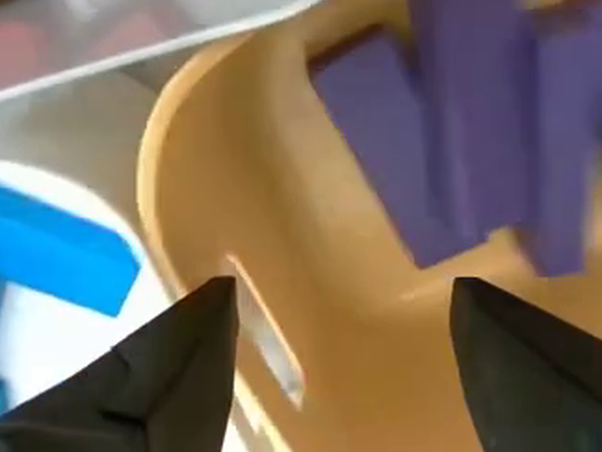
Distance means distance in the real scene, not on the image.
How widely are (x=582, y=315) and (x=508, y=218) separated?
0.046 m

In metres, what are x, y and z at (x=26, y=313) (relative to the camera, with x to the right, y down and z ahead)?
(-0.101, 0.032, 0.217)

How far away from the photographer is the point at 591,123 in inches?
6.95

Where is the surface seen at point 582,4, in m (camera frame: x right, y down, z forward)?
(0.076, -0.060, 0.164)

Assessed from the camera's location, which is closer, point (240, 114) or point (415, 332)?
point (240, 114)

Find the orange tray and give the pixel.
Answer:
(229, 196)

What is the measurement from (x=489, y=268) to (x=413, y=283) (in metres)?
0.027

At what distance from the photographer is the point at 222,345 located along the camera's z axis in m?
0.090

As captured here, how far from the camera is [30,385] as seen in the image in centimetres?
23.5

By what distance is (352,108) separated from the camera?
0.559 feet

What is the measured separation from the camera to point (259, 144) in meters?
0.179

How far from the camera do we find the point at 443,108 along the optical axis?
169 mm

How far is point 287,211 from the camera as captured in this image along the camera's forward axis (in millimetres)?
192

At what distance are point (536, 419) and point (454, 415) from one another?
0.120 meters

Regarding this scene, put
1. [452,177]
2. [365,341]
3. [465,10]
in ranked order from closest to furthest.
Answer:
1. [465,10]
2. [452,177]
3. [365,341]

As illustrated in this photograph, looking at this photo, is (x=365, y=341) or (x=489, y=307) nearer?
(x=489, y=307)

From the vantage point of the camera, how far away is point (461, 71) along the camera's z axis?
0.537 feet

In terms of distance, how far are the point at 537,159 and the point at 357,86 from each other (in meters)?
0.058
